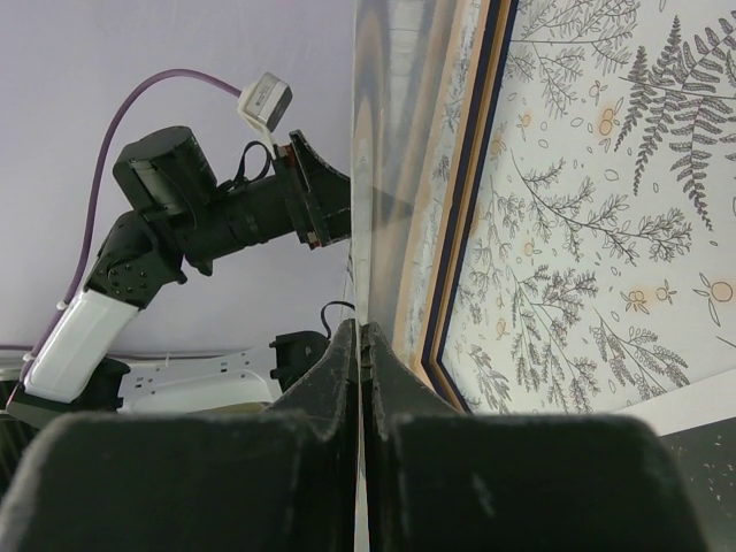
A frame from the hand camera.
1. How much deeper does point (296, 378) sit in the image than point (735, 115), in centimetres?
37.1
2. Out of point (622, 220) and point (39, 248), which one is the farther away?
point (39, 248)
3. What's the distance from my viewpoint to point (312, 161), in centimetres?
38.5
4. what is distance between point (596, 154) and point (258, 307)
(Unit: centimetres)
76.0
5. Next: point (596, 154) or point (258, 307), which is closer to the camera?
point (596, 154)
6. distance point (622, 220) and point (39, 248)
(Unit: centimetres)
86.4
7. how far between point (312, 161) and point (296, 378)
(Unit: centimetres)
27.7
